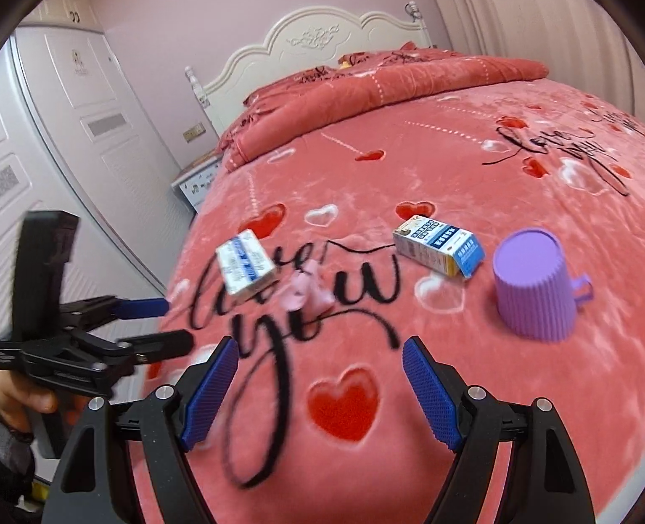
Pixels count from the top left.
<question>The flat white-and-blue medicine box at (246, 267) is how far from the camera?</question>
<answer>29.4 cm</answer>
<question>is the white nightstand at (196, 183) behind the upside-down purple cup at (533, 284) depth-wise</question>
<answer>yep</answer>
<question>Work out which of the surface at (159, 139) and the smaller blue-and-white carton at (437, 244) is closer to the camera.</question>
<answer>the smaller blue-and-white carton at (437, 244)</answer>
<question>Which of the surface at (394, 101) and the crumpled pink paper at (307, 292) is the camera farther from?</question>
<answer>the surface at (394, 101)</answer>
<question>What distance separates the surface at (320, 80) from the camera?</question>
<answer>100.9 cm</answer>
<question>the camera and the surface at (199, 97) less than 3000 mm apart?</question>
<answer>yep</answer>
